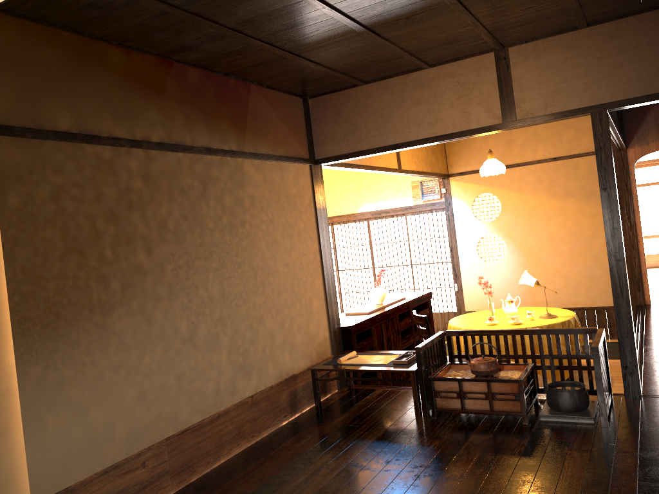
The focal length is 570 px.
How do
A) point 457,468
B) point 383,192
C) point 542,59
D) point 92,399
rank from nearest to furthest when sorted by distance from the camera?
point 92,399 → point 457,468 → point 542,59 → point 383,192

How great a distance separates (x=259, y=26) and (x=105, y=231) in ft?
4.73

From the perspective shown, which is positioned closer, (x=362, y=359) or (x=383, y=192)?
(x=362, y=359)

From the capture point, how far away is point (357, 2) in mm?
3102

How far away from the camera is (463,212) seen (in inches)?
331

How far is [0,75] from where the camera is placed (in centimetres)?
266

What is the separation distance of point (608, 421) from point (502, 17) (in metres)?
2.63

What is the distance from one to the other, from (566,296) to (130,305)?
6331mm

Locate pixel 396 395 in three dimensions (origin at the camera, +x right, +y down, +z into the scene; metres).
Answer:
(0.54, 1.35, 4.65)

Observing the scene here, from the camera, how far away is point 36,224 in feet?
8.98

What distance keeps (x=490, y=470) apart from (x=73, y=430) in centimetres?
217

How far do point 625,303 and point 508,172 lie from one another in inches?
171

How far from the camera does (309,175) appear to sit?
5001 mm

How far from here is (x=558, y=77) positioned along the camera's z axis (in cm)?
408

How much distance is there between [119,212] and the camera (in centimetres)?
317

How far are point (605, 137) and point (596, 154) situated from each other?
121mm

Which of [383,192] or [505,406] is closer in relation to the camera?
[505,406]

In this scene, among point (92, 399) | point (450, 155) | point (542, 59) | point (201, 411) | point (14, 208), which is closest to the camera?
point (14, 208)

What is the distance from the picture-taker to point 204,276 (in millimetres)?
3711

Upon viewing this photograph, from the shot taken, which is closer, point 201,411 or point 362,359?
point 201,411

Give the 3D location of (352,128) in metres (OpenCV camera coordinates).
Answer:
(0.20, -0.87, 4.90)

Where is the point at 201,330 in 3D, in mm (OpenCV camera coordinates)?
(-814, 637, 3637)

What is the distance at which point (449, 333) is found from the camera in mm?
4514
